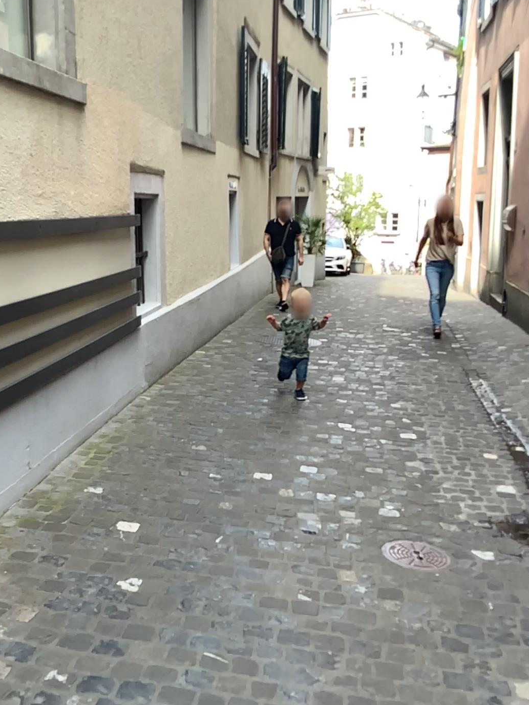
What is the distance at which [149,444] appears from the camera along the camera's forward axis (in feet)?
15.5

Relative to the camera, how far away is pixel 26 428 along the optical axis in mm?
3750

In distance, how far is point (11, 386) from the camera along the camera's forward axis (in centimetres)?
360

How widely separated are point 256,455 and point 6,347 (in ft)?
5.49

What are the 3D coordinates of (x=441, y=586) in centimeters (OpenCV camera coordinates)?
(68, 90, 320)

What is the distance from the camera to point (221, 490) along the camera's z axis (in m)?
4.08

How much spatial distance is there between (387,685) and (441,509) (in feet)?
5.34

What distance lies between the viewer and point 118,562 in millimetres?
3138

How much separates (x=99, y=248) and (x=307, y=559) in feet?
7.97

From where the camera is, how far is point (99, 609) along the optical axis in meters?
2.76

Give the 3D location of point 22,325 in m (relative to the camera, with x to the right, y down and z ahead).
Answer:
(-1.12, -0.13, 3.74)

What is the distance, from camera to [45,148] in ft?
13.2

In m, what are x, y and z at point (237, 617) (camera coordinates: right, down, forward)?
(-0.09, 0.90, 2.81)

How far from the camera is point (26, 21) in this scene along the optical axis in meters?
4.30

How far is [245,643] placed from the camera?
2.65 metres
